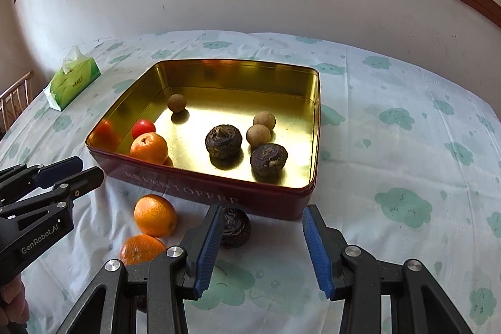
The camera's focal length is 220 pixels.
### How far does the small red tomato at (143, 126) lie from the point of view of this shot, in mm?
223

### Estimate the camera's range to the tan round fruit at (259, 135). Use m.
0.220

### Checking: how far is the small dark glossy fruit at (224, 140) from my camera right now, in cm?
21.0

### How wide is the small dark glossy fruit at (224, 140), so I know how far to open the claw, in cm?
3.8

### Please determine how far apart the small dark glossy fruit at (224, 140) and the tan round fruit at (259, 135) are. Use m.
0.036

